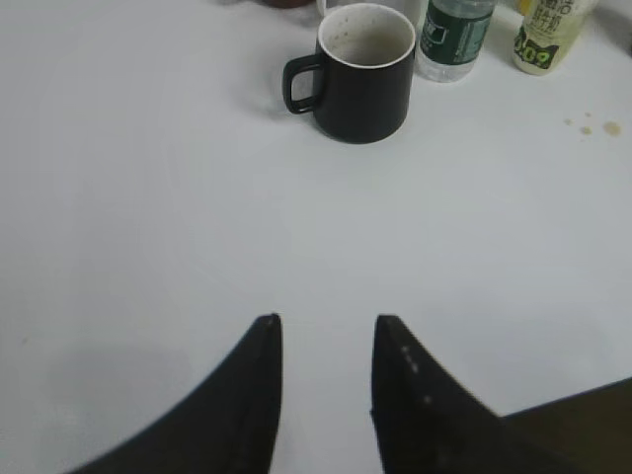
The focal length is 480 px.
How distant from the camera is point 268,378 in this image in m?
0.091

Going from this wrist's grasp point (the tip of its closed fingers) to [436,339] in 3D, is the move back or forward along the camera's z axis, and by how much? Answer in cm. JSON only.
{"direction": "forward", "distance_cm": 22.9}

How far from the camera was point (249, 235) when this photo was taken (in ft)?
1.295

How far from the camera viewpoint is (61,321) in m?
0.356

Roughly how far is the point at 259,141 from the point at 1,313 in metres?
0.244

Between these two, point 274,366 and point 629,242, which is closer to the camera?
point 274,366

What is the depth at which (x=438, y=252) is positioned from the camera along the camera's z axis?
38.6 cm

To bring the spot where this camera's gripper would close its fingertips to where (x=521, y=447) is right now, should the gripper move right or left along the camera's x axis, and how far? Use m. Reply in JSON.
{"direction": "right", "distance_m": 0.026}

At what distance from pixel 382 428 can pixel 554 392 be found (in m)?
0.276

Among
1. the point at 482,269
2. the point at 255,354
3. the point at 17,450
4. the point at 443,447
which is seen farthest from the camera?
the point at 482,269

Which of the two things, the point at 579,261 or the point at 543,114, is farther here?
the point at 543,114

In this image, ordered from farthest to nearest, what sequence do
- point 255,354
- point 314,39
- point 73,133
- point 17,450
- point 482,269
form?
point 314,39 > point 73,133 > point 482,269 > point 17,450 > point 255,354

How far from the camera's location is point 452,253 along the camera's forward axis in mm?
386

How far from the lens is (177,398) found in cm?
32.8

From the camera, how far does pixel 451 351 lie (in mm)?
344

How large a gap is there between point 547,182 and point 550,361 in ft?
0.524

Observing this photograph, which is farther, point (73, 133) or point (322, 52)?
point (73, 133)

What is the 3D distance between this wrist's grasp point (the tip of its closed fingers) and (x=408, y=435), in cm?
3.9

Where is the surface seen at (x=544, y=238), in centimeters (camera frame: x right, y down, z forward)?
(18.3, 1.5, 39.3)

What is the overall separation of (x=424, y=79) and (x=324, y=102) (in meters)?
0.127

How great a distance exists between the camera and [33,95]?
47.8 cm

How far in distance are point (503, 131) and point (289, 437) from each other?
32.5 cm

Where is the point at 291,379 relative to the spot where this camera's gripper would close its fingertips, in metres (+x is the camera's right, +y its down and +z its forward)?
(-0.020, 0.074, 0.214)

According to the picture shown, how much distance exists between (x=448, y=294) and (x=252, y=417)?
0.312 metres

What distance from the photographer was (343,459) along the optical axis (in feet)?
1.010

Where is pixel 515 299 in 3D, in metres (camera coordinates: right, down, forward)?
(0.149, 0.059, 0.365)

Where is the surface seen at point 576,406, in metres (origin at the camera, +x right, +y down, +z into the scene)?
(0.172, 0.123, 0.325)
